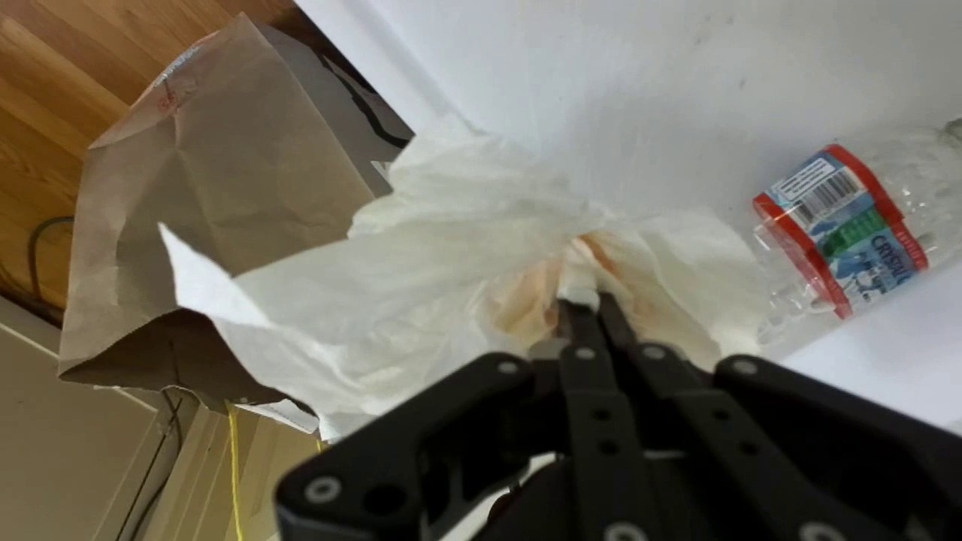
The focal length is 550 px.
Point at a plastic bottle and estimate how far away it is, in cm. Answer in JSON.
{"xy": [860, 215], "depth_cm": 23.4}
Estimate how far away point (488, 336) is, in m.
0.156
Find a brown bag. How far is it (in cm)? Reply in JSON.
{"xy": [222, 162], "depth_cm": 42.6}
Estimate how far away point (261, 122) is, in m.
0.452
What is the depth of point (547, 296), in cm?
16.3
